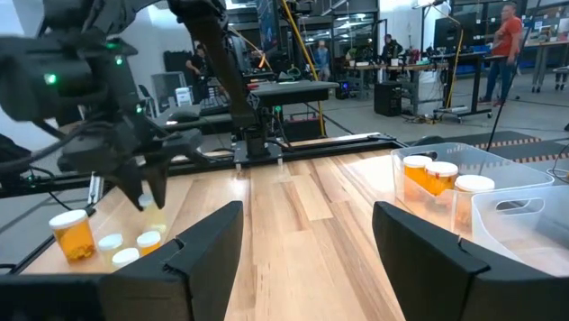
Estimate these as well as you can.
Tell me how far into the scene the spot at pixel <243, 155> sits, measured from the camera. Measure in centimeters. 77.2cm or so.
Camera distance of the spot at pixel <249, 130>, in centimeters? Approximately 75.1cm.
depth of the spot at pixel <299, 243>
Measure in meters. 0.425m from the camera.
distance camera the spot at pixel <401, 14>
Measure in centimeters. Roughly 462.2cm from the viewpoint.
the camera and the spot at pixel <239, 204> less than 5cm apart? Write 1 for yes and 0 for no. 0
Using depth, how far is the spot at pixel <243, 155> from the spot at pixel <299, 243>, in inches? That's roughly 15.5in.
